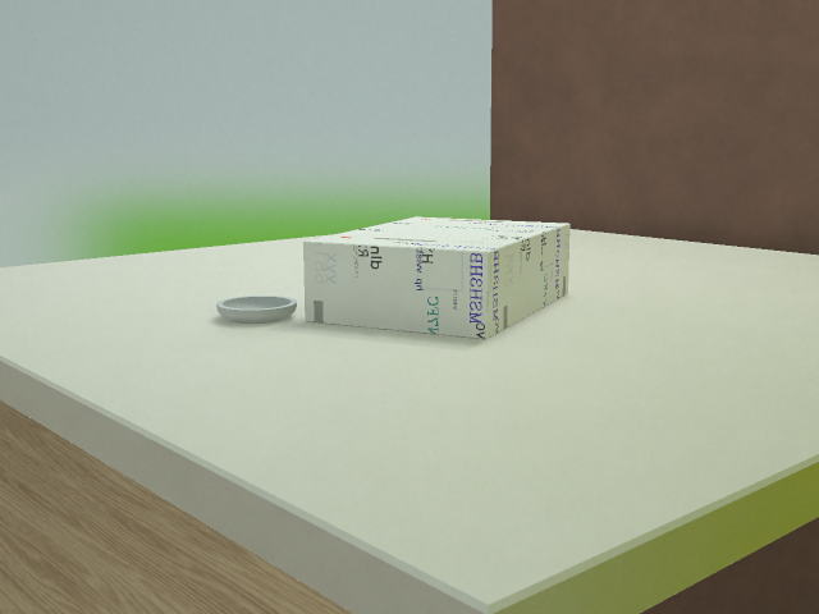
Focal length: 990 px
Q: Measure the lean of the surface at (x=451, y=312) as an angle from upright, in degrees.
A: 0 degrees
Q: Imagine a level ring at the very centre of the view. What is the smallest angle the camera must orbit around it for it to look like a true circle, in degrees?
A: 79 degrees
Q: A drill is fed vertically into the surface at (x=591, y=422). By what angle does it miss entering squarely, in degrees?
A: 0 degrees
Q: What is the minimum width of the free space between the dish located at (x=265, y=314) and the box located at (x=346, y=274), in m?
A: 0.010 metres
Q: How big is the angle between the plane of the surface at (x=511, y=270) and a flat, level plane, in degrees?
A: 90 degrees
